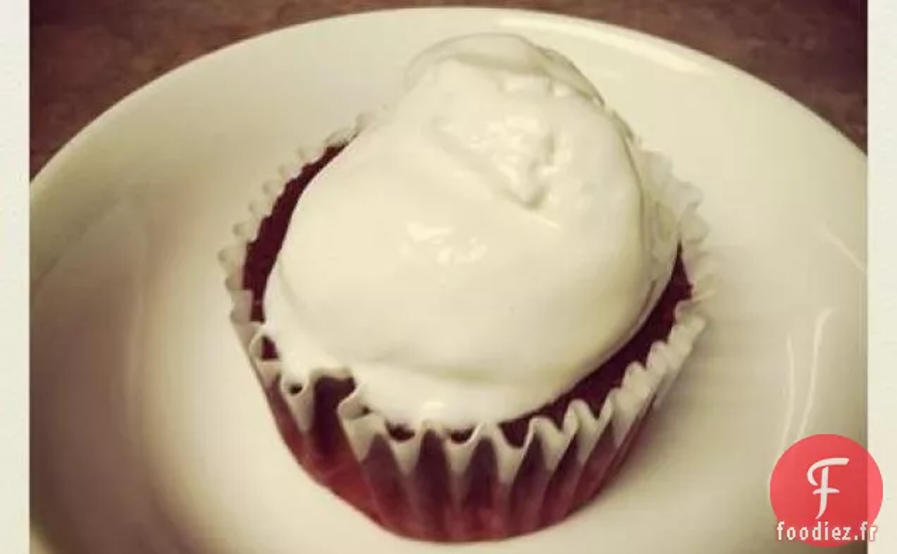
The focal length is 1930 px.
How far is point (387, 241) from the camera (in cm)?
27.3
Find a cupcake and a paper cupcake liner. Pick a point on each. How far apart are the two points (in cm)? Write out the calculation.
Cupcake: pixel (471, 298), depth ≈ 27.0 cm
Paper cupcake liner: pixel (478, 457), depth ≈ 28.1 cm
Offset in the image plane ≈ 2.3 cm
Depth offset = 28.1 - 27.0 = 1.1 cm
Distance = sqrt(offset in the image plane^2 + depth offset^2) = sqrt(2.3^2 + 1.1^2) = 2.5 cm
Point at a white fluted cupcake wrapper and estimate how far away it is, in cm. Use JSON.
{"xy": [542, 427], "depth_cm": 27.8}
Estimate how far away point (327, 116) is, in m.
0.348
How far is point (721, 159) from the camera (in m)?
0.343
